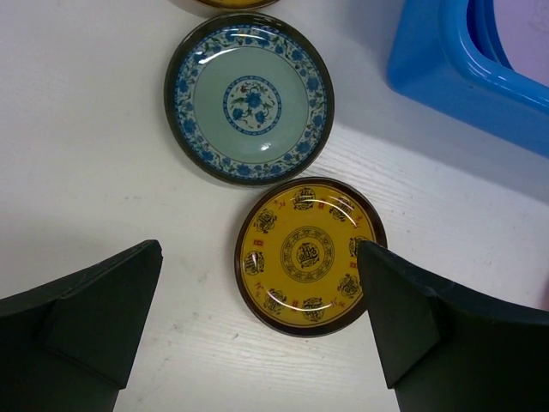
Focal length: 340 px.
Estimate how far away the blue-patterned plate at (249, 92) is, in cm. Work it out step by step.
Physical size ≈ 14.8 cm
Edge pixels: (165, 99), (333, 99)
Apparent size = 333 - 165 = 168 px
Depth = focal length * physical size / apparent size = 340 * 14.8 / 168 = 30.0 cm
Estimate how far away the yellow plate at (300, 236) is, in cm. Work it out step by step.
Physical size ≈ 14.8 cm
Edge pixels: (282, 332), (333, 180)
Apparent size = sqrt((333 - 282)^2 + (332 - 180)^2) = 160 px
Depth = focal length * physical size / apparent size = 340 * 14.8 / 160 = 31.4 cm
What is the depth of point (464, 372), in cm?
7.0
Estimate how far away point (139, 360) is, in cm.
29.4
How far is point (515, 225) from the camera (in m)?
0.386
